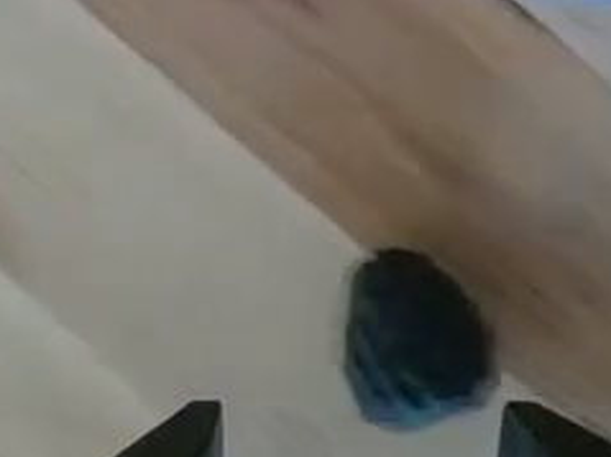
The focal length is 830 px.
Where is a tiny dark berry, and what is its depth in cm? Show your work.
Pixel: (412, 335)
Edge pixels: (420, 254), (420, 427)
Size in pixels = 427 - 254 = 173 px
Physical size: about 2.6 cm
Depth = focal length * physical size / size in pixels = 830 * 2.6 / 173 = 12.5 cm
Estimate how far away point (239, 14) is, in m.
0.14
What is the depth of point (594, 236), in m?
0.14
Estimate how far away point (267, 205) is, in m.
0.14
